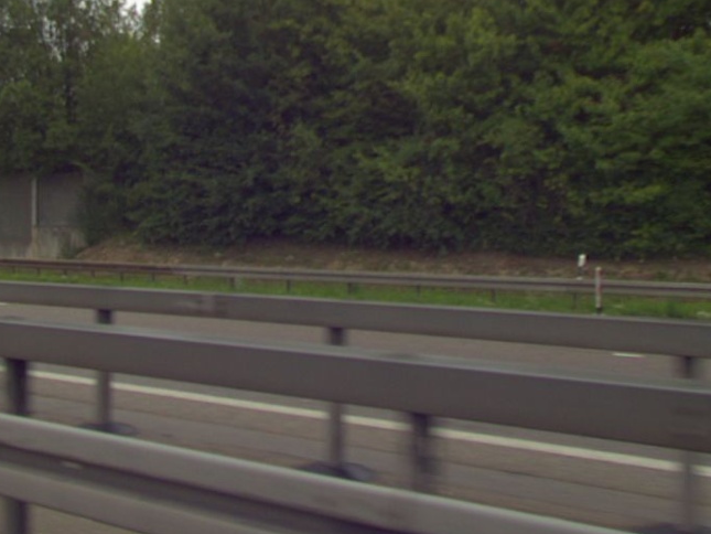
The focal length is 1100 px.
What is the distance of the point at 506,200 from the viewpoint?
1238 inches

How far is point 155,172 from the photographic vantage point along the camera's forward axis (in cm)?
3862

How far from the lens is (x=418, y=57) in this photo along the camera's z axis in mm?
32027

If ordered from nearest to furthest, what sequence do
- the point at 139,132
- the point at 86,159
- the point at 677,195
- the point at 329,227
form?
the point at 677,195 < the point at 329,227 < the point at 139,132 < the point at 86,159

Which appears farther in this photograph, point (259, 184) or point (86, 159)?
point (86, 159)

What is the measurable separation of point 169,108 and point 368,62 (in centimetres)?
715

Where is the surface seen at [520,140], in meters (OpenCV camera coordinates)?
(4.44, -3.38, 30.73)

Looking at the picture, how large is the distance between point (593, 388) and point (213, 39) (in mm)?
25636

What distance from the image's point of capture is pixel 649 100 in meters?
29.1

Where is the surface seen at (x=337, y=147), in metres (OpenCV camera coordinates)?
(-0.63, -3.72, 35.23)

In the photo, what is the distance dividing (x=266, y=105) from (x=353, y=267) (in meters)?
6.12

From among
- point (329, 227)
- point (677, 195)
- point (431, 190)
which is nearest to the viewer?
point (677, 195)

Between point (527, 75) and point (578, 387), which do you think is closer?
point (578, 387)

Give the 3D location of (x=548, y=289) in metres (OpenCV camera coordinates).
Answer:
(4.40, 0.47, 26.45)

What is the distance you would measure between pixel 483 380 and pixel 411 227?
822 inches

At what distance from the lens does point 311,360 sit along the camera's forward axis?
13253 millimetres

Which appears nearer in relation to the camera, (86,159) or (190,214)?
(190,214)

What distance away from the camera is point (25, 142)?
3977 centimetres

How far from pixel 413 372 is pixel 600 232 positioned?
62.5 ft

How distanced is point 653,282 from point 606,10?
7.97 m

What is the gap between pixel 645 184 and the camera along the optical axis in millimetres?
30113

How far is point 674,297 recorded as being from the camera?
2514cm

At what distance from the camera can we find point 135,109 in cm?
4369
